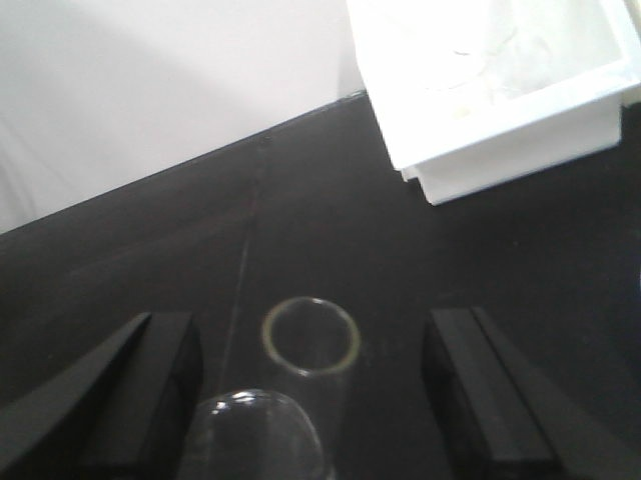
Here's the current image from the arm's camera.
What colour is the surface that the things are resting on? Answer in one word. Black
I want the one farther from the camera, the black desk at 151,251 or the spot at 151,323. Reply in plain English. Comparing the spot at 151,323 and the black desk at 151,251, the more distant object is the black desk at 151,251.
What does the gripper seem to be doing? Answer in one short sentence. It seems to be lining up to grasp a clear, round-rimmed object.
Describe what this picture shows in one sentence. Two dark gripper fingers reach over a dark tabletop with a clear, round-rimmed object between them, a ring-shaped outline just beyond it, and a white box-like object at the upper right.
